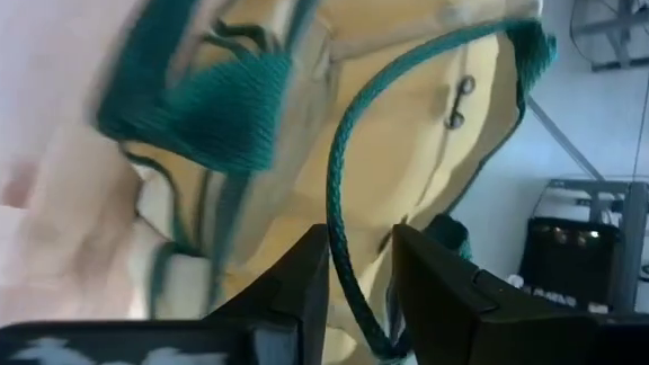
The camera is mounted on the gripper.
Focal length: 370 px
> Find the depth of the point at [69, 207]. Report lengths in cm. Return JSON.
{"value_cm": 18.2}
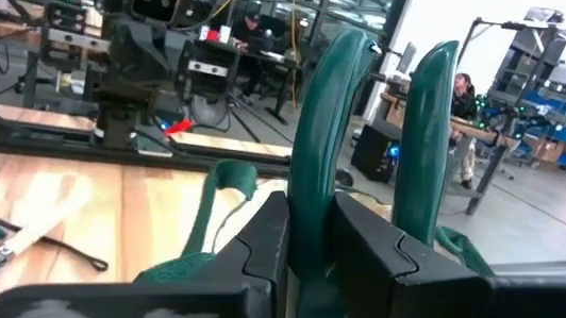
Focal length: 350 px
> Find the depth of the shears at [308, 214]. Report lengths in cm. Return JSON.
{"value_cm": 9.8}
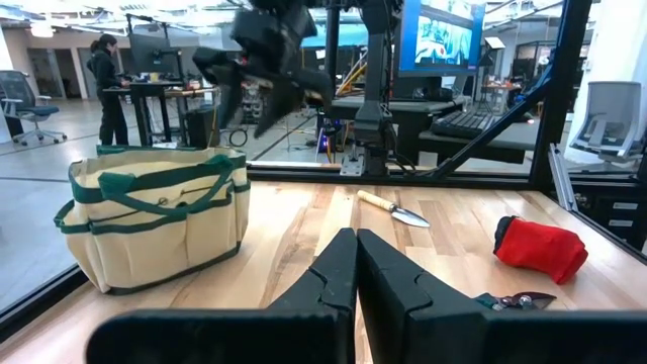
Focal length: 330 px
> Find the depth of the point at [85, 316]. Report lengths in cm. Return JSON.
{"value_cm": 33.5}
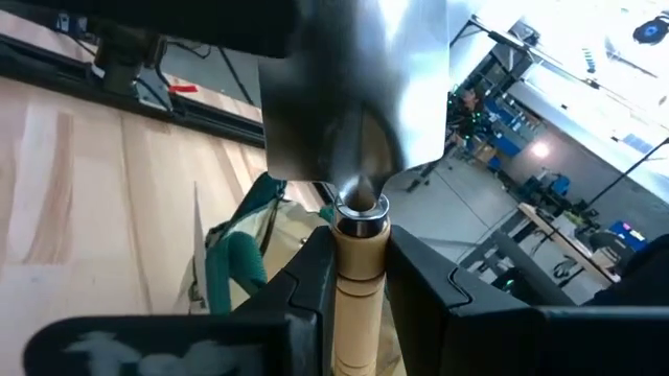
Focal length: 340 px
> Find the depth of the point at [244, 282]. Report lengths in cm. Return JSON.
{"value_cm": 20.6}
